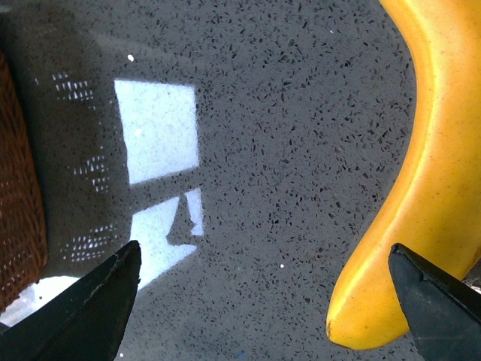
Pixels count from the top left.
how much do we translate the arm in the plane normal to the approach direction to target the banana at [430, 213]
Roughly 6.0 cm to the right and 0.7 cm up.
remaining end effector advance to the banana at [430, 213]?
1.1 cm along the approach axis.
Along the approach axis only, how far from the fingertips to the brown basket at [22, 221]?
11.3 cm along the approach axis.
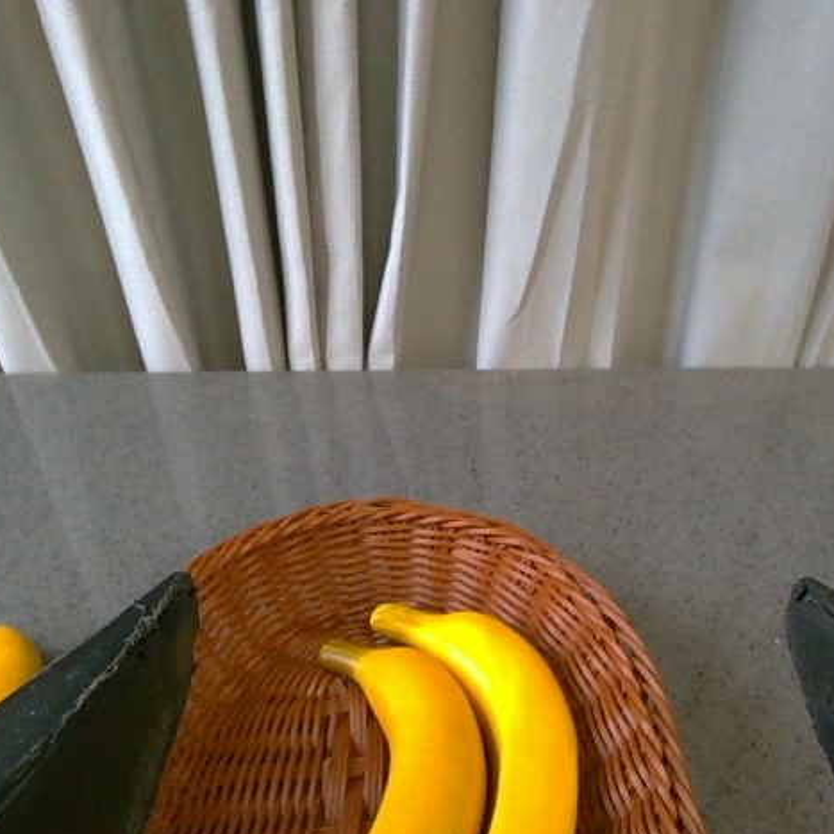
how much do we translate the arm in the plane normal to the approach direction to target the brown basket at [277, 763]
Roughly 7.6 cm to the left and 20.6 cm down.
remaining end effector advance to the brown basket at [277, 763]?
11.8 cm along the approach axis.
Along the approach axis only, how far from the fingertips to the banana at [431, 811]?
7.2 cm along the approach axis.
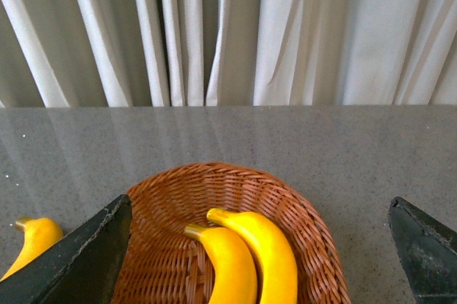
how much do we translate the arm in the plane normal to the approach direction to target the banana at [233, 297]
Roughly 0.9 cm to the left and 16.6 cm down.
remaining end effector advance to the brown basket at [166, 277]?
11.7 cm along the approach axis.
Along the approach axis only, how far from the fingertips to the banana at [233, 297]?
7.3 cm along the approach axis.
